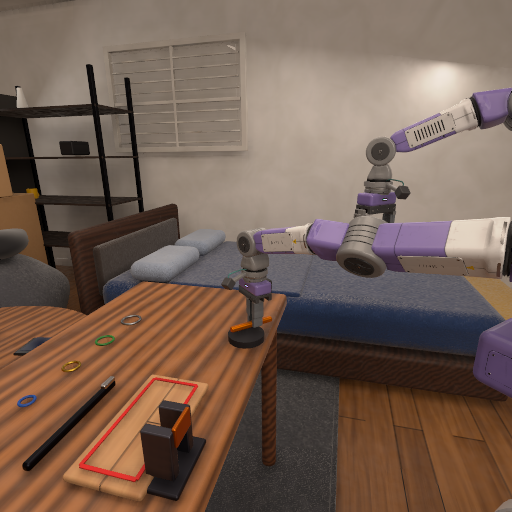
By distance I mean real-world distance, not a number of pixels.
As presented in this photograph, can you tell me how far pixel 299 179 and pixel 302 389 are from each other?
1.963 metres

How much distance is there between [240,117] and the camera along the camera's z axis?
311.3 centimetres

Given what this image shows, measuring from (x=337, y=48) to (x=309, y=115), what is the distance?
0.550 metres

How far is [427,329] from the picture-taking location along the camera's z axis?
1.706 m

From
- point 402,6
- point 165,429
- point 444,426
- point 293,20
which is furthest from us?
point 293,20

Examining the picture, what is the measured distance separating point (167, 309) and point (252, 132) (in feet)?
8.014

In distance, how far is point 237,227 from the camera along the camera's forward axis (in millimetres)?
3432

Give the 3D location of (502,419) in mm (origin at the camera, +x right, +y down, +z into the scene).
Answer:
(1217, 807, 1645)

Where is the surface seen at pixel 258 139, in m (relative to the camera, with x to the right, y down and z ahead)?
(0.023, -1.094, 3.129)

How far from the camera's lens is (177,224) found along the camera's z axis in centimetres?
327.3

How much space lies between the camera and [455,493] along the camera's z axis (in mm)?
1290

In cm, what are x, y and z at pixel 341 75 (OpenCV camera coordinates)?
(72.1, -152.2, 281.0)

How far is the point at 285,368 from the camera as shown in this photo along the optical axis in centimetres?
195.3

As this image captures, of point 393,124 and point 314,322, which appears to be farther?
point 393,124

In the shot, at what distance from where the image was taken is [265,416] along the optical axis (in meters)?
1.311

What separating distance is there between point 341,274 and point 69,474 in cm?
196.4

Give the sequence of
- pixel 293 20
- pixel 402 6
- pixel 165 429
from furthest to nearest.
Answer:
pixel 293 20
pixel 402 6
pixel 165 429

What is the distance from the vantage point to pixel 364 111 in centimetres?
284.3

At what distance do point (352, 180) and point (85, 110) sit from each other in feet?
7.981

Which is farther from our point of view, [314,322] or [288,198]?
[288,198]

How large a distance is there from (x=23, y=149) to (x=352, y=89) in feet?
10.821

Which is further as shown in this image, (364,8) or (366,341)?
(364,8)

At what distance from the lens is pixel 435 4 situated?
2.521m
